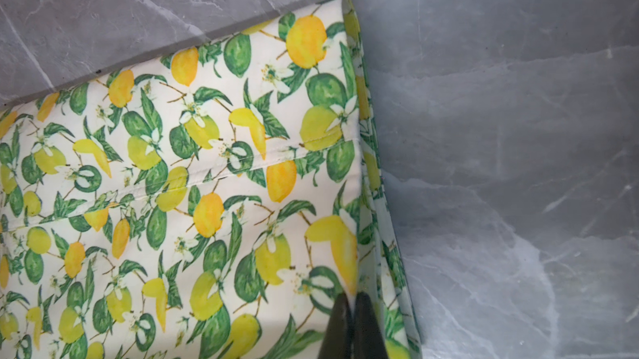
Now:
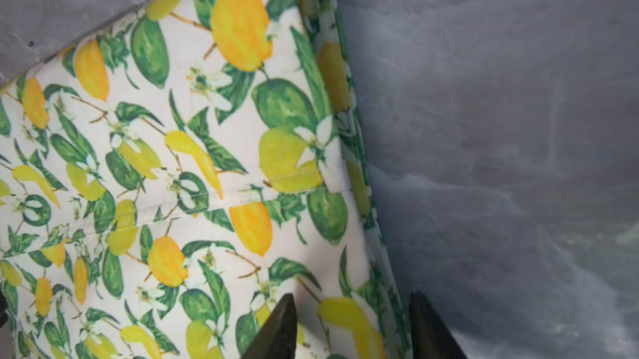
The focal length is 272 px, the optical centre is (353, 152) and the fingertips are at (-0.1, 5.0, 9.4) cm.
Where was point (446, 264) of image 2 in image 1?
[436, 239]
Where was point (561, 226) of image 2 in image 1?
[505, 209]
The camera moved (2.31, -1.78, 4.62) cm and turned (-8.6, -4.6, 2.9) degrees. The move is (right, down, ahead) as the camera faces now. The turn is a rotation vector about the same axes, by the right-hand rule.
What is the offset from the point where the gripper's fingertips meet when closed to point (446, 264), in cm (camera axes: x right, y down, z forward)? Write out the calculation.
In image 1: (436, 239)
Lens distortion: small
Without the rotation = (436, 239) rotated by (8.6, 4.6, -2.9) degrees = (460, 193)
Shift in y = 193 - 264 = -71 px
Pixels from centre = 193 - 152 = 41 px
Depth = (focal length * move down - pixels from centre * move ahead) / shift = (272 * (-1.78) - 41 * 4.62) / (-71) = (-484.16 - 189.42) / (-71) = -673.58 / (-71) = 9.5 cm
Right of the camera ~ 3.3 cm
Down from the camera ~ 3.7 cm
Offset = (right, down, depth) - fingertips = (3.3, 3.7, 9.5) - (-0.1, 5.0, 9.4) = (3.4, -1.3, 0.1) cm
Between the fingers? maybe
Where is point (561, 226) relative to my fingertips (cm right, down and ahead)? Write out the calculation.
In image 1: (505, 209)
Lens distortion: small
Without the rotation = (505, 209) rotated by (8.6, 4.6, -2.9) degrees = (534, 161)
Shift in y = 161 - 226 = -65 px
Pixels from centre = 161 - 152 = 9 px
Depth = (focal length * move down - pixels from centre * move ahead) / shift = (272 * (-1.78) - 9 * 4.62) / (-65) = (-484.16 - 41.58) / (-65) = -525.74 / (-65) = 8.1 cm
Right of the camera = (x - centre x) * depth / focal length = (561 - 353) * 8.1 / 272 = 6.2 cm
Down from the camera = (y - centre y) * depth / focal length = (226 - 152) * 8.1 / 272 = 2.2 cm
Offset = (right, down, depth) - fingertips = (6.2, 2.2, 8.1) - (-0.1, 5.0, 9.4) = (6.3, -2.8, -1.3) cm
Between the fingers? no
